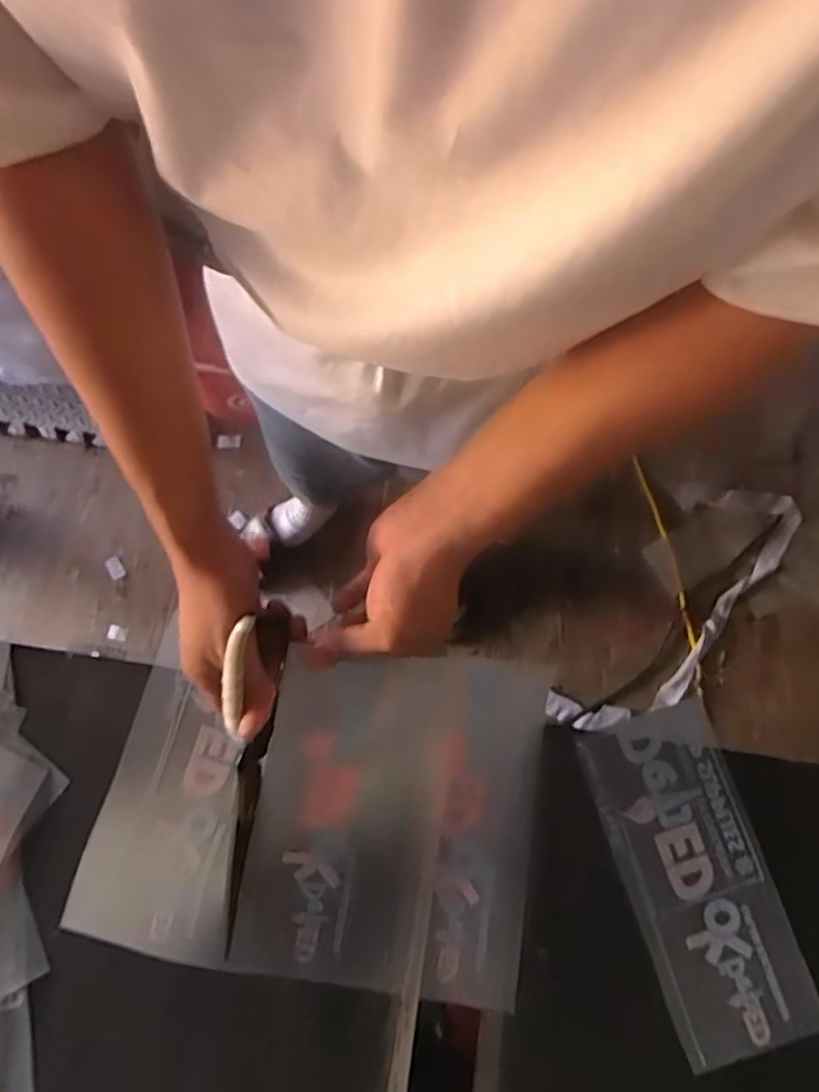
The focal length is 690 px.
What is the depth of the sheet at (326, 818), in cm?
46.8
